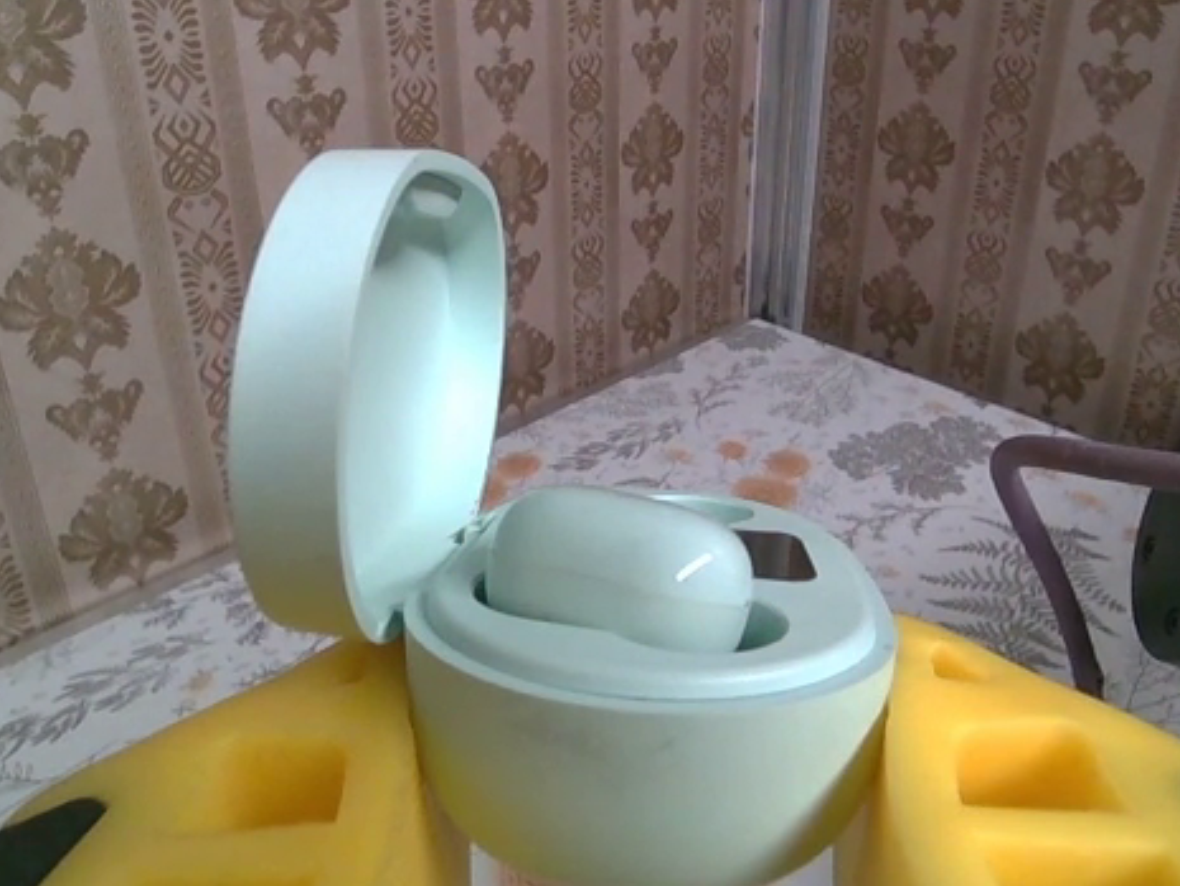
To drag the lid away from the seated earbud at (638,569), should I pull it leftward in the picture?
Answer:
yes
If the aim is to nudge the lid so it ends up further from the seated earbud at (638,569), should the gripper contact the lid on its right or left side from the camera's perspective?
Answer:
right
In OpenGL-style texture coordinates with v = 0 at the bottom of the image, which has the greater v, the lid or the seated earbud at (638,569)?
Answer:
the lid
